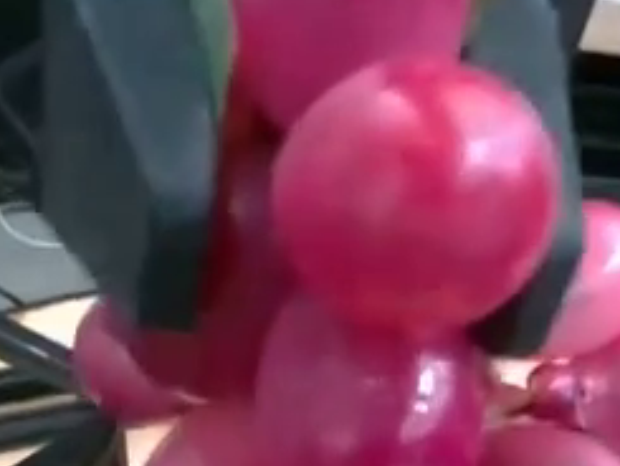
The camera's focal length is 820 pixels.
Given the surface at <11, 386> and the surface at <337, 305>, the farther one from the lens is the surface at <11, 386>.
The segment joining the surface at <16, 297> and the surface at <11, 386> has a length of 0.14 metres.
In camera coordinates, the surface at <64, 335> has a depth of 0.65 metres.
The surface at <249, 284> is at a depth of 0.07 metres.
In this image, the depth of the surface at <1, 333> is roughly 0.52 metres.
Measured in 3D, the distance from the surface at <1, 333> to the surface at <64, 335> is 0.13 metres.
